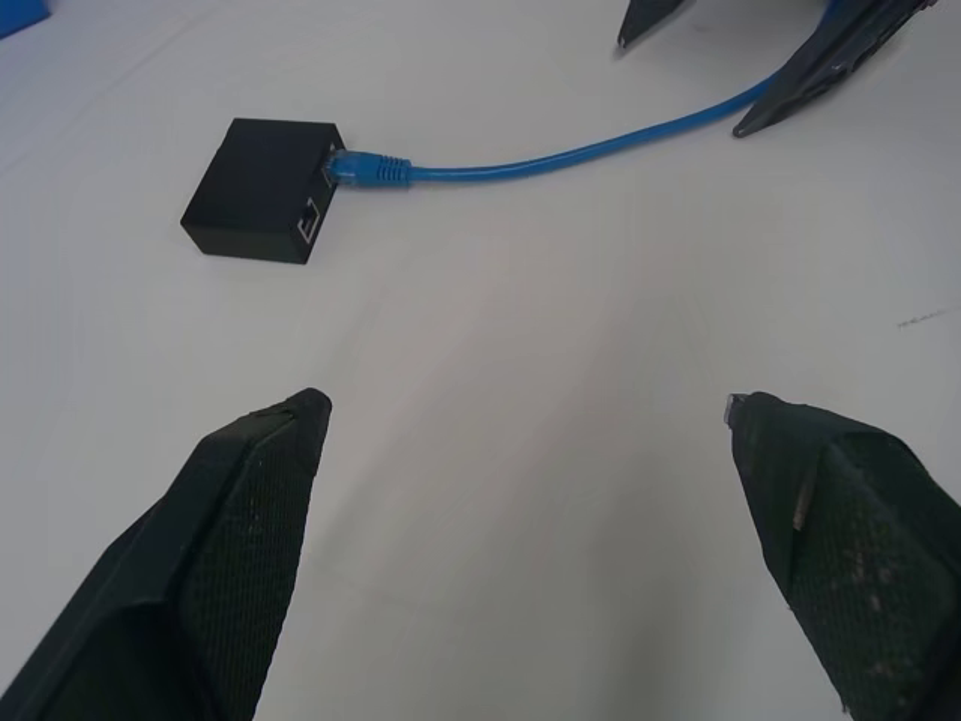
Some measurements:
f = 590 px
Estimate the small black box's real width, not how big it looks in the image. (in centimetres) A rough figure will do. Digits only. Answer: 5
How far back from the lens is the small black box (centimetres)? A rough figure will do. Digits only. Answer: 22
